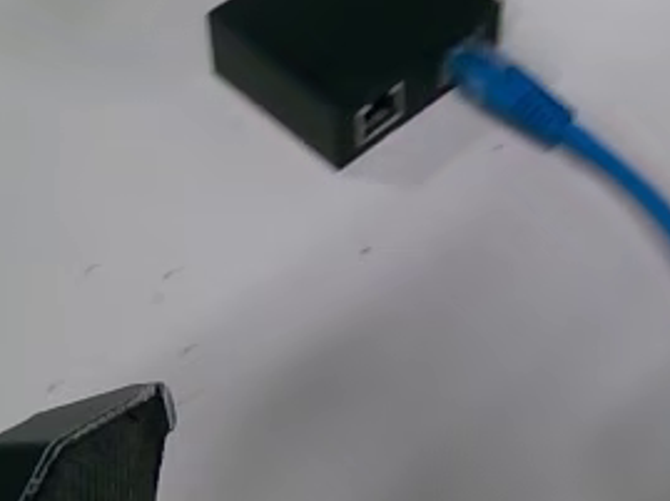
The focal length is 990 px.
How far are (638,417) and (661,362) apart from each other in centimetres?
1.4

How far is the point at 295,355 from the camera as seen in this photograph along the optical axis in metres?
0.187

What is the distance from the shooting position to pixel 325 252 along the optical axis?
203 millimetres

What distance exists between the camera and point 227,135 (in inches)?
8.87

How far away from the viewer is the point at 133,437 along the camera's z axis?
9.1 cm

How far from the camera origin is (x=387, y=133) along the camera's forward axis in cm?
22.3

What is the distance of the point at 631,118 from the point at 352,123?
0.212 ft

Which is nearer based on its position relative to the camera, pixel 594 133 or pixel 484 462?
pixel 484 462

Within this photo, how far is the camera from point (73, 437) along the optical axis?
79mm

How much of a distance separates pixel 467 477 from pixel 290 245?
0.063 m

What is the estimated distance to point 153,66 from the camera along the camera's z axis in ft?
0.785

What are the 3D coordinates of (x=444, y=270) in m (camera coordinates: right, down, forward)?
(0.022, 0.004, 0.199)

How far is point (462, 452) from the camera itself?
0.566 ft

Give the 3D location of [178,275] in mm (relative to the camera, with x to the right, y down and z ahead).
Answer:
(-31, 5, 201)

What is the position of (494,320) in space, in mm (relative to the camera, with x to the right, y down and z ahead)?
(31, 14, 191)

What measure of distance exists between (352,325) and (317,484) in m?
0.036

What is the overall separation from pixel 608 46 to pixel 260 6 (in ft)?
0.271

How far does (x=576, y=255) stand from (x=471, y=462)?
2.10 inches

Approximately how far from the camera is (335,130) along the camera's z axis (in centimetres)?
21.3
